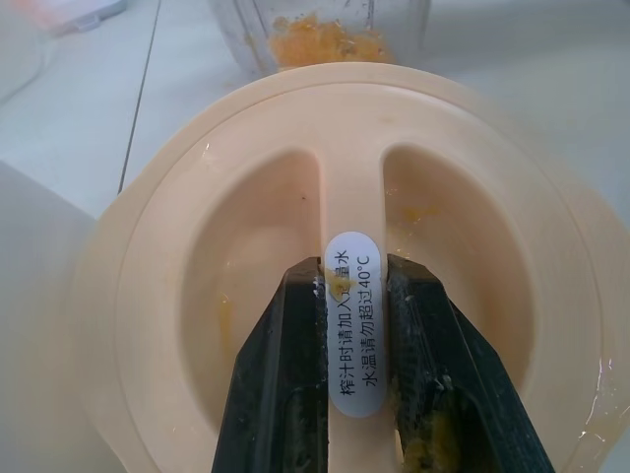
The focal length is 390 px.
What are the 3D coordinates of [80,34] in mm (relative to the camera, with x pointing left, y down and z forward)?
(232, -201, 386)

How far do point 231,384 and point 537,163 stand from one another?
98mm

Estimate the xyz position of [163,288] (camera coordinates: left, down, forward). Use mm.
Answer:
(38, 13, 99)

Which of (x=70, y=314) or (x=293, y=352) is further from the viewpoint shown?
(x=70, y=314)

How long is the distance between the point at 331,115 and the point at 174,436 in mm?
92

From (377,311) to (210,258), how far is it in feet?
0.167

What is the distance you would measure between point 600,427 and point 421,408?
0.055m

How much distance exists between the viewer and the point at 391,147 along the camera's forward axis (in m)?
0.107

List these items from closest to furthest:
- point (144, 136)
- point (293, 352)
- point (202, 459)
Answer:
point (293, 352)
point (202, 459)
point (144, 136)

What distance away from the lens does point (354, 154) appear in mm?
105

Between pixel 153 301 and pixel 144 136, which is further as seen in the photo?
pixel 144 136

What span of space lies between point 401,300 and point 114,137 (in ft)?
0.953

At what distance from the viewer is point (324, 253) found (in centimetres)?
9.1

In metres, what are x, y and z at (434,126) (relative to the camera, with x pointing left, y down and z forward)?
(-0.034, -0.031, 0.111)

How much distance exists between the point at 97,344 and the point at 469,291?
0.099 meters

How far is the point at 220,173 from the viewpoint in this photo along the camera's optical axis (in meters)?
0.108

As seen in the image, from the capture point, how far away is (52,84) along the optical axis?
1.142 ft

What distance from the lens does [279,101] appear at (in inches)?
4.54

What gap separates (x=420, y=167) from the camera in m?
0.111

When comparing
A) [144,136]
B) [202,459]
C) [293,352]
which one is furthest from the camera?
[144,136]

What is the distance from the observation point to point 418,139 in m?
0.109

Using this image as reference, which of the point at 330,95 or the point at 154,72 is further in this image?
the point at 154,72

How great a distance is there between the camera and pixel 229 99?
0.384 feet
